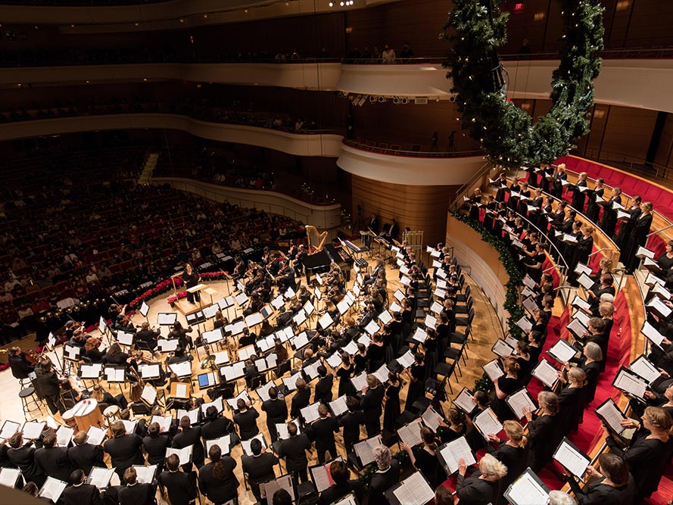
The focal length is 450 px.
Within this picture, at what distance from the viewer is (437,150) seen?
19902mm

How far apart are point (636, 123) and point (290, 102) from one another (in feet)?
60.9

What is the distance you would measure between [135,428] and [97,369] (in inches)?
104

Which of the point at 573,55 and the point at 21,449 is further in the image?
the point at 573,55

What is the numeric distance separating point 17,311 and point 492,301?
15673 millimetres

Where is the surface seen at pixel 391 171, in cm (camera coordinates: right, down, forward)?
(227, -333, 1842)

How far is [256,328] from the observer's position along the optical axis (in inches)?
487

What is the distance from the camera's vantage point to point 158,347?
10887 mm

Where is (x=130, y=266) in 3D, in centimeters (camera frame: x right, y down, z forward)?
(-836, 58, 1824)

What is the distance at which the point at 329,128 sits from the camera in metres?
25.0

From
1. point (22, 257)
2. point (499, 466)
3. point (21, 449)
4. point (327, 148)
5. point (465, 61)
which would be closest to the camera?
point (499, 466)

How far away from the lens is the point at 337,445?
884 cm

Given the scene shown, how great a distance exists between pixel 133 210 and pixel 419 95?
14.7 m

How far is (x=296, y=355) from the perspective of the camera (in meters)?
10.1

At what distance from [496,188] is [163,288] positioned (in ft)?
40.8

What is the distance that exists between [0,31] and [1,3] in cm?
335

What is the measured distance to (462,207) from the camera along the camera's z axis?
16402 millimetres

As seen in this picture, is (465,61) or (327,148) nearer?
(465,61)

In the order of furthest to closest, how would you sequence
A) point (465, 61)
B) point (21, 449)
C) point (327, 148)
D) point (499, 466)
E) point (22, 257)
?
point (327, 148), point (22, 257), point (465, 61), point (21, 449), point (499, 466)

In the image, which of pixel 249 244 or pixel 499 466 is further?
pixel 249 244

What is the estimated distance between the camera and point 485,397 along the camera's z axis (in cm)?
590

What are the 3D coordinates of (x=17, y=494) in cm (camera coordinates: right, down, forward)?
(-62, 47, 87)

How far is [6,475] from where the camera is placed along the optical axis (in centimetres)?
695
